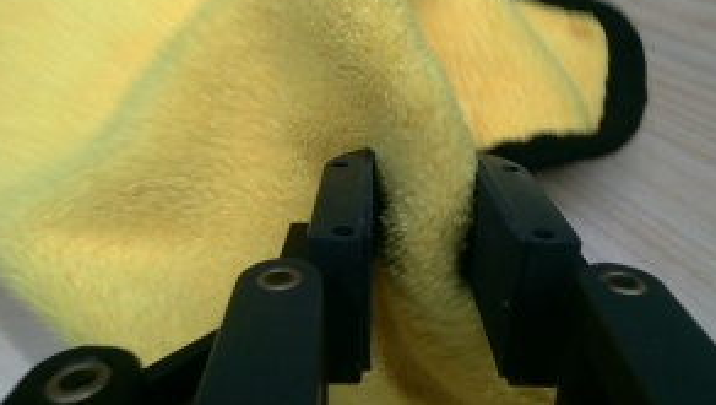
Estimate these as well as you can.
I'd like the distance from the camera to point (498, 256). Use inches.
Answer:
3.1 inches
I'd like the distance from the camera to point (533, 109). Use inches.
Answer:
5.3 inches
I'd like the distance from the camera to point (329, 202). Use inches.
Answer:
3.3 inches
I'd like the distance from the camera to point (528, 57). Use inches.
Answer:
5.5 inches
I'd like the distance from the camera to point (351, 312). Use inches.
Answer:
3.0 inches
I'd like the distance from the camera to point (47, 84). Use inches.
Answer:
5.5 inches
